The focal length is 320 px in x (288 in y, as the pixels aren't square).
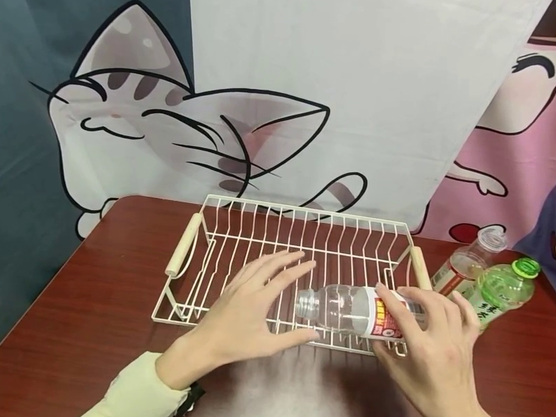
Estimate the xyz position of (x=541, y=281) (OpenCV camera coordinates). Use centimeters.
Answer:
(57.1, 17.3, 72.6)

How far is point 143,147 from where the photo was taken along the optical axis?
0.694 m

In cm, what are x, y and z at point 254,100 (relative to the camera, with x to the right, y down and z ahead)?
(-4.4, -21.8, 58.0)

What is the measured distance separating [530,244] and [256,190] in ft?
2.090

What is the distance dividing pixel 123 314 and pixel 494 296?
594mm

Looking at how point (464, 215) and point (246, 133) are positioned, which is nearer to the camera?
point (246, 133)

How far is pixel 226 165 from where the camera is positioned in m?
0.695

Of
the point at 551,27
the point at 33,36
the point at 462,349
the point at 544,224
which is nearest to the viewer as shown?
the point at 462,349

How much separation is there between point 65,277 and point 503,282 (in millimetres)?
766

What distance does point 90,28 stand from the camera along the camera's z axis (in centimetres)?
50.4

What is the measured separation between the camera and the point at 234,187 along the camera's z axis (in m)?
0.743

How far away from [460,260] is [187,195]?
60.0cm

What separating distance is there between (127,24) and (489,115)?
2.080 feet

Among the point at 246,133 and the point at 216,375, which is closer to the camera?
the point at 216,375

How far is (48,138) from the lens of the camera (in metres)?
0.517

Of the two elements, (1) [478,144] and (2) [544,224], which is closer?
(1) [478,144]

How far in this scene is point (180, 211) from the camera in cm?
78.1

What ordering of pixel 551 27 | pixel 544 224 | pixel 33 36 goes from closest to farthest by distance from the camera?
pixel 33 36
pixel 551 27
pixel 544 224

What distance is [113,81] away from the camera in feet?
1.917

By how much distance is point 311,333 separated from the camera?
380 millimetres

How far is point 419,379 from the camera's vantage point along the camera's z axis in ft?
1.164

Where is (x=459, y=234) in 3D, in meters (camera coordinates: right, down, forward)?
(0.426, 0.068, 0.778)

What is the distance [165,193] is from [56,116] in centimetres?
28.9
